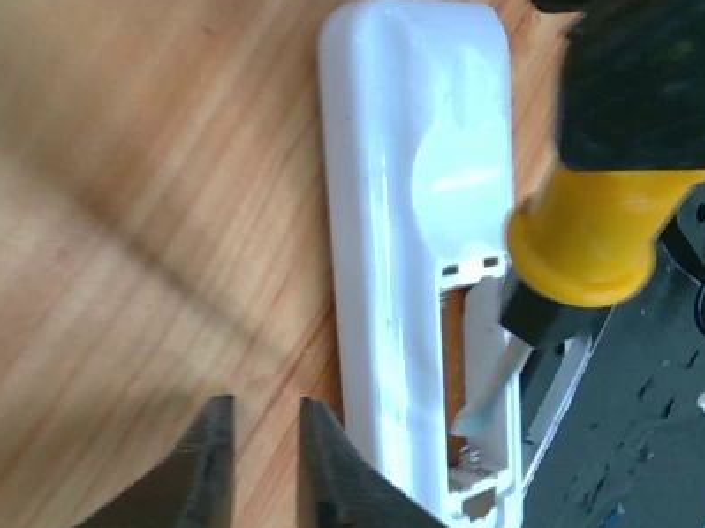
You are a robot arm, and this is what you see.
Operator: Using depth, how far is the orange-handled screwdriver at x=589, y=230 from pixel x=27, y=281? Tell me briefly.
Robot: Around 93mm.
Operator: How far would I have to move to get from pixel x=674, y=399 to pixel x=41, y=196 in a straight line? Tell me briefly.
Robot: Somewhere around 211mm.
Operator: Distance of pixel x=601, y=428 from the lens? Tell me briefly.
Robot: Somewhere near 239mm.
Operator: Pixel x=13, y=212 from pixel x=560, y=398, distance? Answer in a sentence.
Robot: It comes to 162mm.
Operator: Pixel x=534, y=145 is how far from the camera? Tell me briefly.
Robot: 214mm, roughly.
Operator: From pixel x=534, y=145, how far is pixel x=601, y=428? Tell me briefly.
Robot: About 90mm apart.
